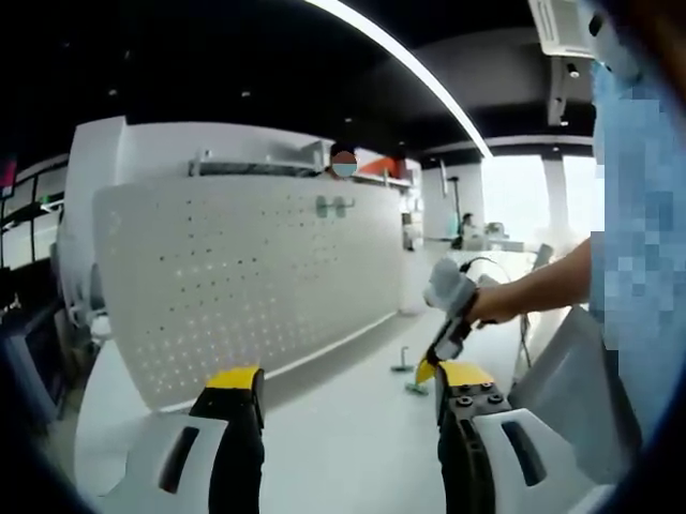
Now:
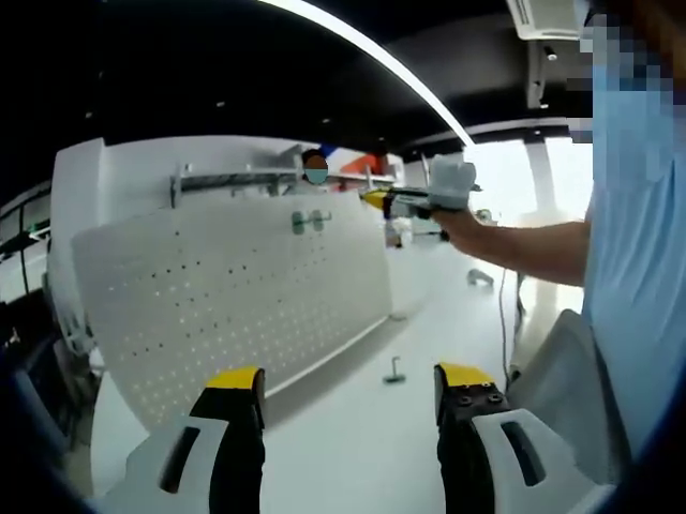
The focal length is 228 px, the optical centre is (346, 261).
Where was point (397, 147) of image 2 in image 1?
[416, 152]
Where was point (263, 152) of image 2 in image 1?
[283, 146]
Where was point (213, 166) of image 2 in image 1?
[233, 155]
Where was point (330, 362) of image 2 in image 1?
[338, 349]
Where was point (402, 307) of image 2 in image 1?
[411, 305]
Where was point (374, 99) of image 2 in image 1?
[397, 102]
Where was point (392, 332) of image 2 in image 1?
[401, 326]
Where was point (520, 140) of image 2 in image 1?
[538, 156]
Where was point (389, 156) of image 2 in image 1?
[407, 161]
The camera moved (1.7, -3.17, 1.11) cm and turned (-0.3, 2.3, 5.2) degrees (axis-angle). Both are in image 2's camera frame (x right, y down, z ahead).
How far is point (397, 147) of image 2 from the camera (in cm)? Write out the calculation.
Same point in image 1: (416, 152)
Lens distortion: too large to triangulate
Depth by eye: about 463.7 cm
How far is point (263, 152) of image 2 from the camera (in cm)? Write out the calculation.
Same point in image 1: (283, 146)
Lens distortion: too large to triangulate
Depth by eye: about 282.1 cm
